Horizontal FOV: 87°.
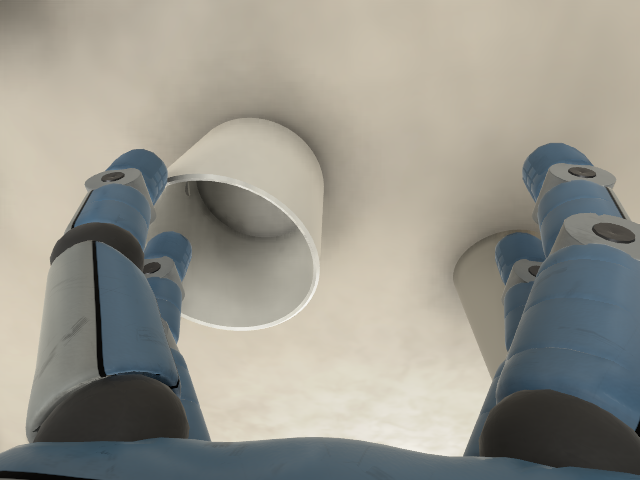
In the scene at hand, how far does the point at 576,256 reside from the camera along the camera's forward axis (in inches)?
2.58

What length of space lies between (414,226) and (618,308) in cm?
20.2

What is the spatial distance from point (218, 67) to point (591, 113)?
0.22m

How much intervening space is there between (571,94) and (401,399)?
0.34 metres

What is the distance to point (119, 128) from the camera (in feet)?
0.73

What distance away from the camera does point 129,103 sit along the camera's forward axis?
21.2cm

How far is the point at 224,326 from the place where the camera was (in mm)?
189

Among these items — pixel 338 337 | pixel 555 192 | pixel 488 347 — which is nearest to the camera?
pixel 555 192

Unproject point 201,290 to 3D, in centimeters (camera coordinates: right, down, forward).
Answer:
(-7.1, 3.0, 20.2)

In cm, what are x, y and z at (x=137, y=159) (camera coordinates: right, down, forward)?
(-6.3, -2.8, 11.7)

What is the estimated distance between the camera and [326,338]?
1.092 feet

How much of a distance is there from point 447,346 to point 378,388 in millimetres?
99

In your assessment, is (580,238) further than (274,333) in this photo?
No

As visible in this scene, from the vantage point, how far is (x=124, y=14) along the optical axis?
0.604 ft

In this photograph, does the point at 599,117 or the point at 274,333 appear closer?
the point at 599,117

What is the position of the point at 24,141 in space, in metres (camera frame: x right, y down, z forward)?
(-0.202, -0.067, 0.230)

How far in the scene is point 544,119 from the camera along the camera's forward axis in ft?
0.67

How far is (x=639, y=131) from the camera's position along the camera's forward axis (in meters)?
0.20

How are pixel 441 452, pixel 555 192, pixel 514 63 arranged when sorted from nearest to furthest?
pixel 555 192 < pixel 514 63 < pixel 441 452

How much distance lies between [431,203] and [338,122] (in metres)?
0.09

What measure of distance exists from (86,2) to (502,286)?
0.29 m

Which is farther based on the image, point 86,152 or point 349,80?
point 86,152

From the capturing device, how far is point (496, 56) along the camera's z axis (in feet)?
0.61
